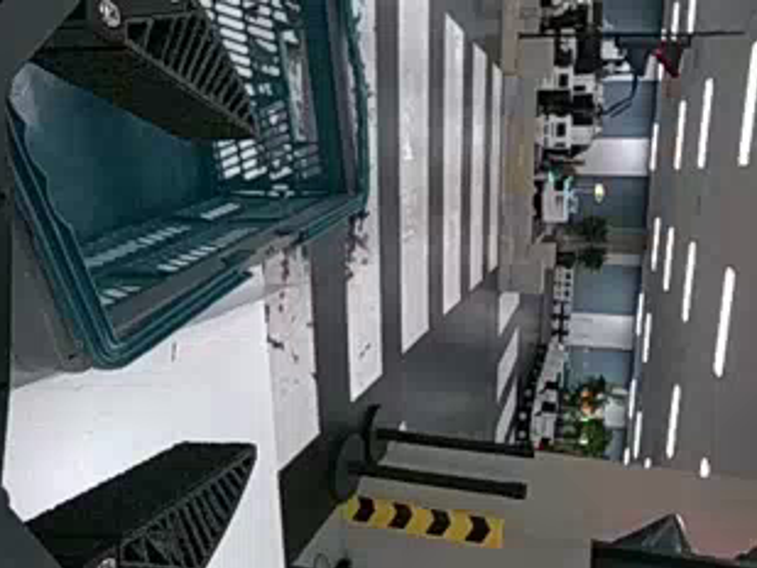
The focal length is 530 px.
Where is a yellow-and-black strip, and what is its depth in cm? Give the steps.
Pixel: (449, 525)
Opposite edges: (344, 508), (501, 534)
Span in pixels = √((501 − 344)² + (534 − 508)²) = 159 px
Actual span ≈ 77.7 cm
Depth = focal length × actual span ÷ span in pixels = 530 × 77.7 ÷ 159 = 259.0 cm
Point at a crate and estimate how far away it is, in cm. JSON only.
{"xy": [158, 211], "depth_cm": 43.9}
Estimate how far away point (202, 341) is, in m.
0.51
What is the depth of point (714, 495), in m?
2.72
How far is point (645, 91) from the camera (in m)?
13.00
